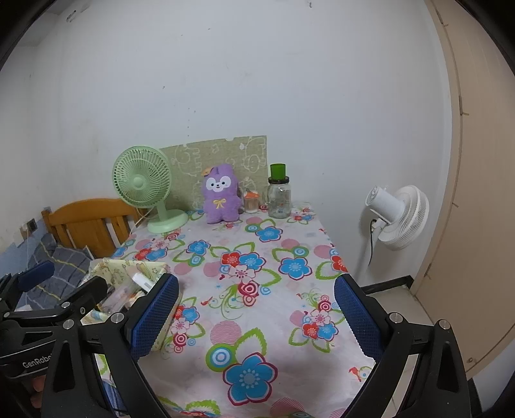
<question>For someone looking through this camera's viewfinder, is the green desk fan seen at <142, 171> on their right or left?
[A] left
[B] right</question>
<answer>[A]</answer>
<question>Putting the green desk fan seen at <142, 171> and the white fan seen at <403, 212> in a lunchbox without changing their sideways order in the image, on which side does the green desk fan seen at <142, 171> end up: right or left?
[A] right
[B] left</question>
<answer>[B]</answer>
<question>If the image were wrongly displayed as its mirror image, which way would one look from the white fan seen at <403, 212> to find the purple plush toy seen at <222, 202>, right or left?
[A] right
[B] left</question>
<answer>[A]</answer>
